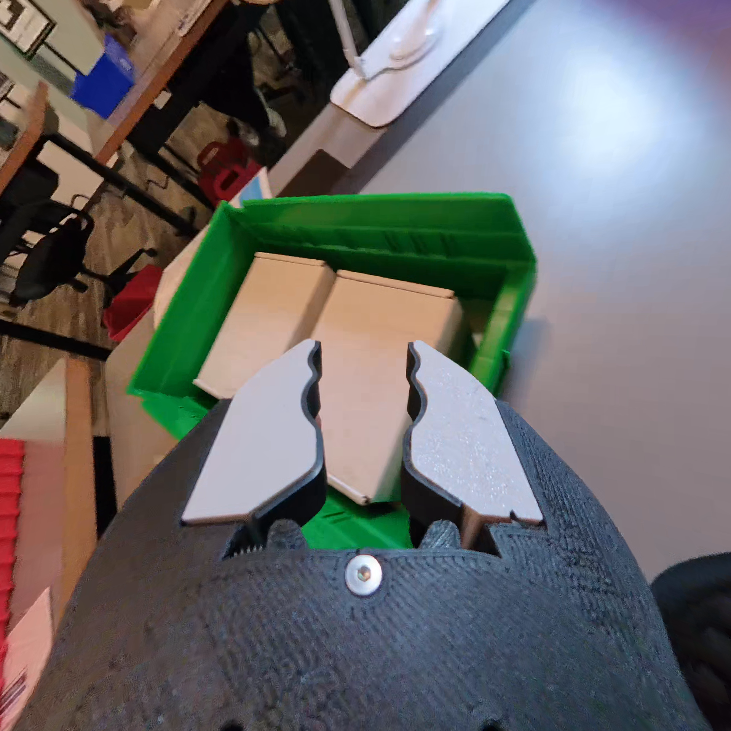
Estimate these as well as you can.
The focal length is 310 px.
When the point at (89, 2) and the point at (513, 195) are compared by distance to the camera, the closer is the point at (513, 195).
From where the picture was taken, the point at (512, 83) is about 310 mm away.
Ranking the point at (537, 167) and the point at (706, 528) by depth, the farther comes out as the point at (537, 167).
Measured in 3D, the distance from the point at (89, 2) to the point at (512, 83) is 2144 mm.
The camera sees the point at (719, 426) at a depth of 172 mm.
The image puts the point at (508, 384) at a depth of 230 mm.
